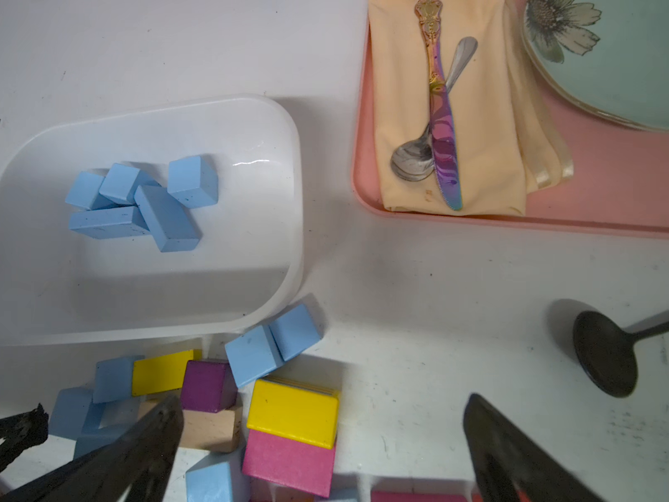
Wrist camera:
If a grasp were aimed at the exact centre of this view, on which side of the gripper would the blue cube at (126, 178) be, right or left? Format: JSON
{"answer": "left"}

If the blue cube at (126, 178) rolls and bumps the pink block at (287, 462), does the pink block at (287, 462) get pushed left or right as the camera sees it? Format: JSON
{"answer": "right"}

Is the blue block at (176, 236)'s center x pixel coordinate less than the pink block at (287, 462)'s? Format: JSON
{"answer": "yes"}

